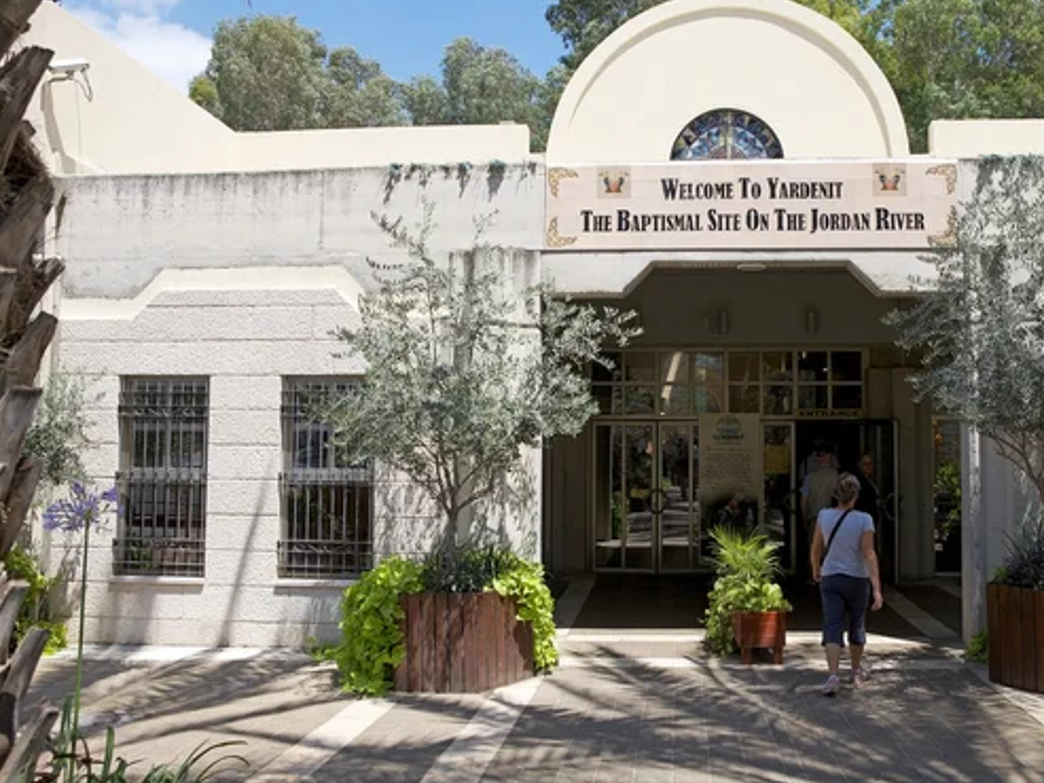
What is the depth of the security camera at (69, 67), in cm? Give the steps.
Edge pixels: (49, 67), (90, 65)
Physical size: about 40.2 cm
Size in the image = sqrt((90 - 49)^2 + (67 - 65)^2) = 41 px
Focal length: about 1110 px
Depth = focal length * physical size / size in the image = 1110 * 40.2 / 41 = 1088.3 cm
